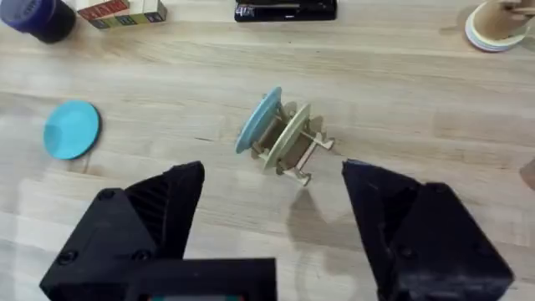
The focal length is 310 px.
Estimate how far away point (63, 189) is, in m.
0.55
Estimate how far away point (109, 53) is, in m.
0.61
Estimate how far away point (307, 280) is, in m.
0.44
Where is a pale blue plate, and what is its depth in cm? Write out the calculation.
Position in the image: (73, 122)
Edge pixels: (49, 152), (93, 107)
Span in pixels = √((93 - 49)² + (152 - 107)²) = 63 px
Real span ≈ 11.9 cm
Distance = focal length · real span / span in pixels = 310 · 11.9 / 63 = 58.6 cm
